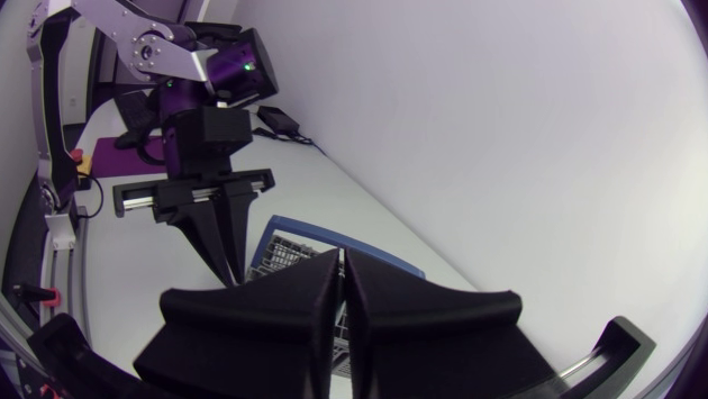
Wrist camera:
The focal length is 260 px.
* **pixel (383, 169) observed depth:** 35.5 in
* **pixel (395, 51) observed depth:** 31.7 in
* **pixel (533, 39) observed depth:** 18.9 in
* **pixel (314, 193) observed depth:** 31.0 in
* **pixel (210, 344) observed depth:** 1.4 in
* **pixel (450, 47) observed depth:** 26.3 in
